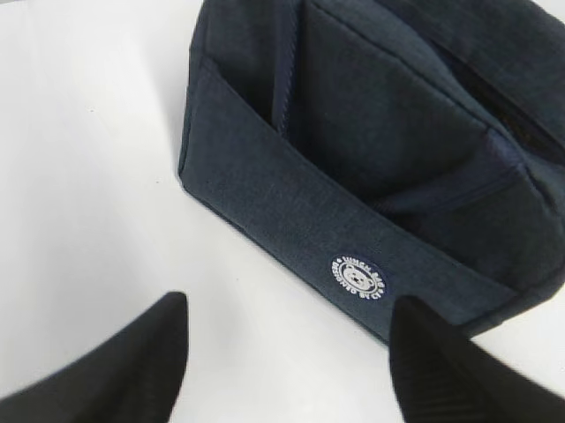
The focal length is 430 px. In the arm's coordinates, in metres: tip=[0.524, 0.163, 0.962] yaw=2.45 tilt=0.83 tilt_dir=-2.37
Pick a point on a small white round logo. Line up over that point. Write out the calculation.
Small white round logo: pixel (356, 275)
Spot straight below the gripper: (250, 373)
Error right in the picture ~ 0.058 m
Error up in the picture ~ 0.053 m
Picture right, in the arm's axes = (cos(yaw), sin(yaw)) = (cos(2.45), sin(2.45)) = (-0.770, 0.638)
Picture up, in the arm's axes = (-sin(yaw), cos(yaw)) = (-0.638, -0.770)
Move = error right * picture right + error up * picture up = 0.058 * (-0.770, 0.638) + 0.053 * (-0.638, -0.770) = (-0.078, -0.004) m
Target = tip + move = (0.524, 0.163) + (-0.078, -0.004) = (0.446, 0.159) m
Length of the move = sqrt((-0.078)**2 + (-0.004)**2) = 0.078 m
Already lined up (within 0.02 m)? 0.078 >= 0.02, so no
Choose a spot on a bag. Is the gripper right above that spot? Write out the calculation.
Bag: pixel (380, 140)
Spot straight below the gripper: (250, 373)
Error right in the picture ~ 0.047 m
Error up in the picture ~ 0.094 m
Picture right, in the arm's axes = (cos(yaw), sin(yaw)) = (cos(2.45), sin(2.45)) = (-0.770, 0.638)
Picture up, in the arm's axes = (-sin(yaw), cos(yaw)) = (-0.638, -0.770)
Move = error right * picture right + error up * picture up = 0.047 * (-0.770, 0.638) + 0.094 * (-0.638, -0.770) = (-0.096, -0.042) m
Target = tip + move = (0.524, 0.163) + (-0.096, -0.042) = (0.428, 0.121) m
Length of the move = sqrt((-0.096)**2 + (-0.042)**2) = 0.105 m
Lined up (within 0.02 m)? 0.105 >= 0.02, so no
